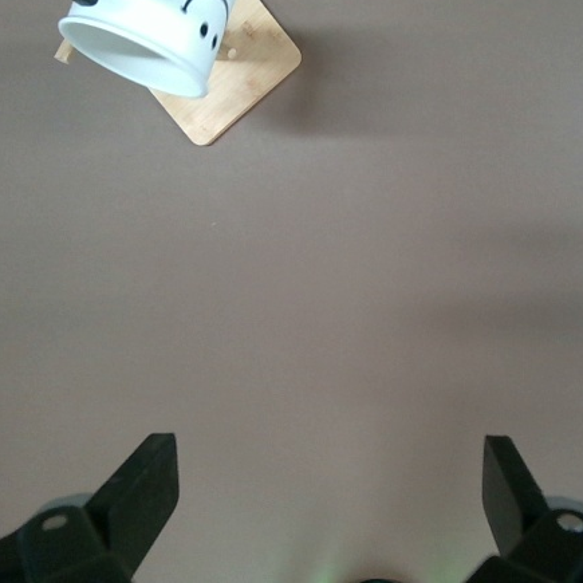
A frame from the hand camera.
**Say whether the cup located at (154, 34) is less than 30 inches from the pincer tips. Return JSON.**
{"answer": true}

